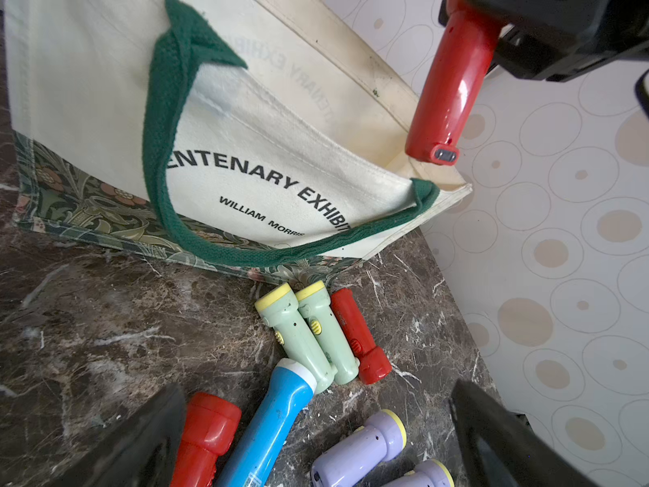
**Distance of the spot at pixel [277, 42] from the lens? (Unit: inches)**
10.2 inches

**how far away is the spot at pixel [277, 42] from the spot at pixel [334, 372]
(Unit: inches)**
13.1 inches

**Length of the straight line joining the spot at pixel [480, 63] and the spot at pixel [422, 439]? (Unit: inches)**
17.7 inches

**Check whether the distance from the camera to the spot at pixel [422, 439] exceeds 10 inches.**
Yes

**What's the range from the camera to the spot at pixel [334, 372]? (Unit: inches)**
12.6 inches

